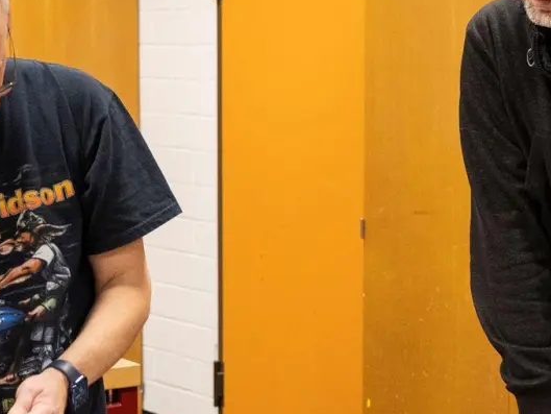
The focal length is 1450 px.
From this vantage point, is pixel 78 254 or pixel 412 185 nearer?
pixel 78 254

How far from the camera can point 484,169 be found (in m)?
2.17

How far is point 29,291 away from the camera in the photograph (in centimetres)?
197

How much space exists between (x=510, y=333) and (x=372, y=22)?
170 cm

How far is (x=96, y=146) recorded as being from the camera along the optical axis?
2026 millimetres

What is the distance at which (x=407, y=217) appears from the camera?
3657 millimetres

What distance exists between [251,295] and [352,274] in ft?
1.65

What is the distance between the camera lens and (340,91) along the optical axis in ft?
15.3

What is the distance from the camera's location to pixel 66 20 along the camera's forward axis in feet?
17.2

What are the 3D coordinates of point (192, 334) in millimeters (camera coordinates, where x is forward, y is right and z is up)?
(5333, -305, -465)

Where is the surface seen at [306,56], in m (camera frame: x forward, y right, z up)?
(4.75, 0.10, 0.49)

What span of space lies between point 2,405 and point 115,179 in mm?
350

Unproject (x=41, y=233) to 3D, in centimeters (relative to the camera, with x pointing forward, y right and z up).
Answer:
(197, -32, -4)

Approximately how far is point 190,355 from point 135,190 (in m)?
3.37

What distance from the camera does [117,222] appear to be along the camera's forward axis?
2020 millimetres

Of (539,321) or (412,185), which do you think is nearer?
(539,321)

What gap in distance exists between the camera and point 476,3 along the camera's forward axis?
351 cm

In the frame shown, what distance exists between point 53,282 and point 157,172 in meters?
0.22

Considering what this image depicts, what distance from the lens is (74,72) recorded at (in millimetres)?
2072

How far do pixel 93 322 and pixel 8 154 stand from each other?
0.26m

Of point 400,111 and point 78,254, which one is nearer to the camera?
point 78,254
